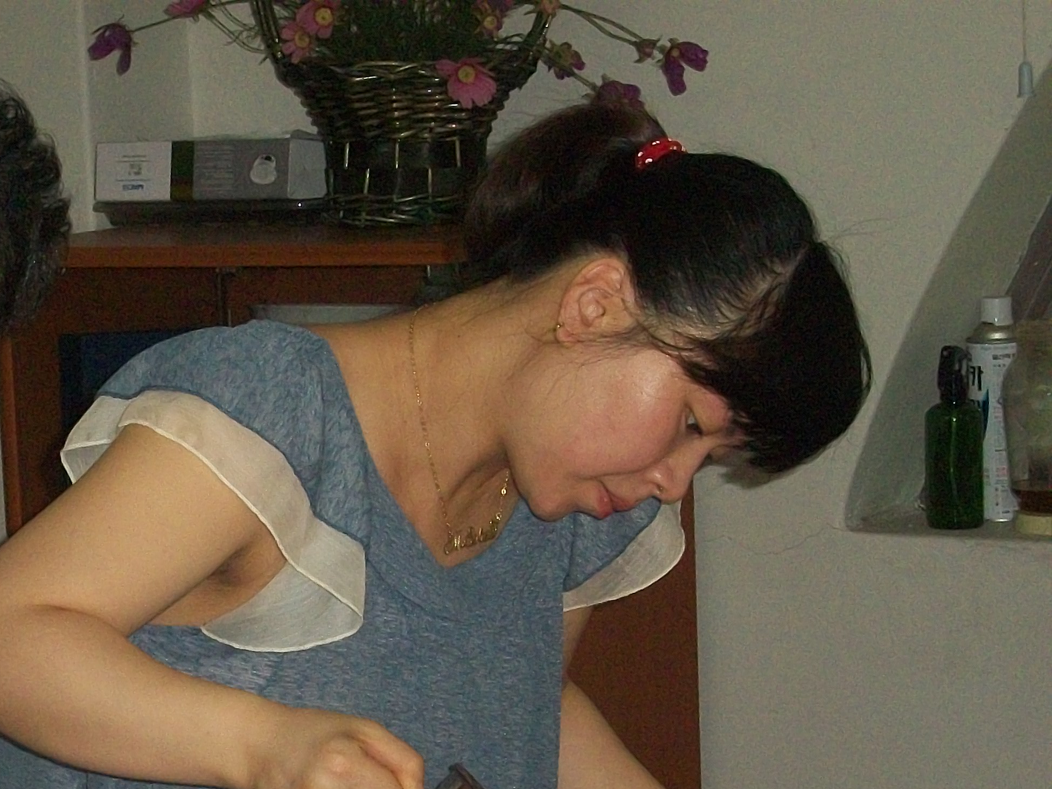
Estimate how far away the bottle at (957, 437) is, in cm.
378.0
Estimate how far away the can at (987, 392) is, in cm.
385.0
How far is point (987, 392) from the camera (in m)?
3.825
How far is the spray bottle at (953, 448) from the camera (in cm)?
378.0
